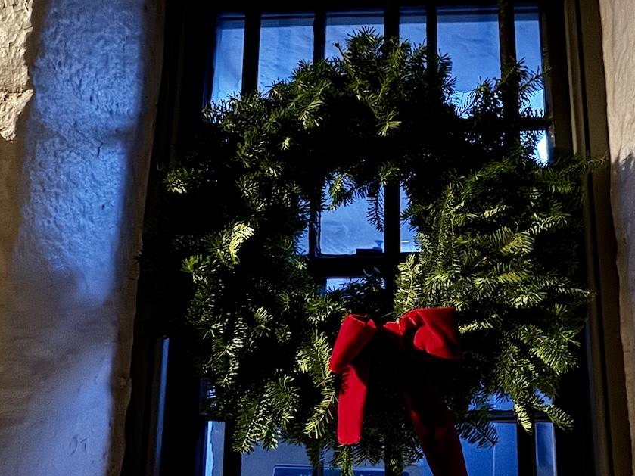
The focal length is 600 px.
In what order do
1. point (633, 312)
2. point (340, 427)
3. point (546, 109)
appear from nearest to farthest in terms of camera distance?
1. point (340, 427)
2. point (633, 312)
3. point (546, 109)

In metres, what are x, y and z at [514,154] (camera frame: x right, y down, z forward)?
(0.33, -0.14, 0.97)

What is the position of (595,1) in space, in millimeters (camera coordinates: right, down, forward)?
(617, -526, 1262)

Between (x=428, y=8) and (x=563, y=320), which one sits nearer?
(x=563, y=320)

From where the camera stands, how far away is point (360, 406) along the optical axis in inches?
34.4

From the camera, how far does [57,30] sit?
1076 millimetres

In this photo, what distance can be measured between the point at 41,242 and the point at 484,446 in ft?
2.62

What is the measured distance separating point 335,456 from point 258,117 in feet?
1.92

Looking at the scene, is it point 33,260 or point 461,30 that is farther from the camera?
point 461,30

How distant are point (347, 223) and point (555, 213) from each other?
52 cm

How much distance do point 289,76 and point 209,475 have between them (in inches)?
36.2

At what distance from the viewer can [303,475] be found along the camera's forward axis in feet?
4.27

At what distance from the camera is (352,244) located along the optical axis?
1.32 m

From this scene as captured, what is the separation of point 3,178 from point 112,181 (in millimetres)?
263

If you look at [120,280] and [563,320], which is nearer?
[563,320]

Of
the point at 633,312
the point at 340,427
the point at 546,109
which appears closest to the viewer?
the point at 340,427

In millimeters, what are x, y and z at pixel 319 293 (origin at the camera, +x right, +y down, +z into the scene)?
(8, 98, 1072)

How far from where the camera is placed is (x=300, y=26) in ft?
4.84

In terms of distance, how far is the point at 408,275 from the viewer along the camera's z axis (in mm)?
967

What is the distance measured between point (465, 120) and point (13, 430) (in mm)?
884

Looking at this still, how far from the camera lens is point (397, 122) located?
3.19ft

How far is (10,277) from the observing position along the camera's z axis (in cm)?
96

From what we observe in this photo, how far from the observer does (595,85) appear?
1226 mm
